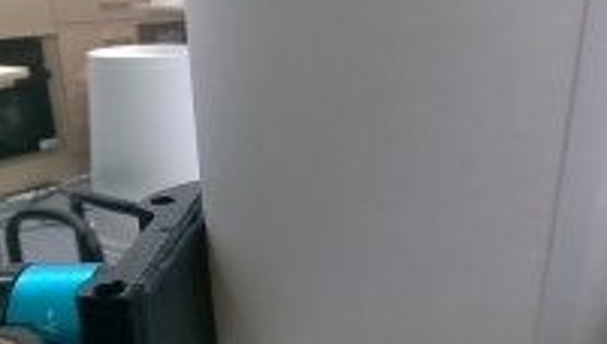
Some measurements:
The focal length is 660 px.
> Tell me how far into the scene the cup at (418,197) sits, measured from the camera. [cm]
Roughly 6.7 cm
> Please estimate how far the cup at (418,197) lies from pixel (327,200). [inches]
Roughly 0.4 in
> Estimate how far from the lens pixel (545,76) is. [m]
Roughly 0.065 m
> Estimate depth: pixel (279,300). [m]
Roughly 0.077 m
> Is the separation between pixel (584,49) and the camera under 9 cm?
Yes
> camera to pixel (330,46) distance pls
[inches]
Roughly 2.6 in
